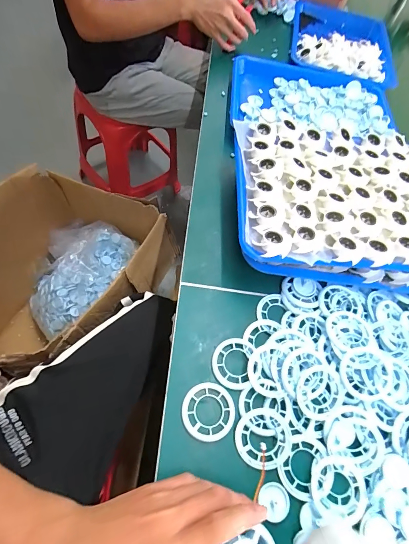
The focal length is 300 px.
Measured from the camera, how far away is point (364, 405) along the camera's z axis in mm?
340

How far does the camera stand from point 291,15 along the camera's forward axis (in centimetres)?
77.0

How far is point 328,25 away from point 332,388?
919 mm

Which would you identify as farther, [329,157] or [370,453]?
[329,157]

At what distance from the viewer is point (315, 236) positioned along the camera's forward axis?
1.201 ft

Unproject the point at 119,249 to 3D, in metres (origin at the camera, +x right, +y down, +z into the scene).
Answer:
(-0.278, -0.073, 0.992)

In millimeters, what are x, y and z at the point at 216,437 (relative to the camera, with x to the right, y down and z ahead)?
(12, 175, 321)

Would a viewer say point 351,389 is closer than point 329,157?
Yes

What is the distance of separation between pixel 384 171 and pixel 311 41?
0.44 m

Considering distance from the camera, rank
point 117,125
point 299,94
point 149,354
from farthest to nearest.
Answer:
point 117,125, point 299,94, point 149,354

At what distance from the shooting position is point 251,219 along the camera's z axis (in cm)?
38.4

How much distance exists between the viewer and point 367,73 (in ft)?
2.23

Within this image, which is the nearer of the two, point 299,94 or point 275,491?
point 275,491

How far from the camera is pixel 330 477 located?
311mm

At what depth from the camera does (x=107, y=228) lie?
94.6cm

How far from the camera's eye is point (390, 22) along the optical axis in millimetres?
1451

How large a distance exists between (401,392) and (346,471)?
10.9 cm

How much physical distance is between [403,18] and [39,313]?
202.5 cm

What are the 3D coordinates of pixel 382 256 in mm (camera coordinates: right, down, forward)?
(215, -19, 366)

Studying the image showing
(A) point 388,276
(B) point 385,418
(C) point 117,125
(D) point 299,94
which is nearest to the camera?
(B) point 385,418

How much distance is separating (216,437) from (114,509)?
0.372ft

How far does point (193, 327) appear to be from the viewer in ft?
1.25

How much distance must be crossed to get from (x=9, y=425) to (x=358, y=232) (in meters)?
0.55
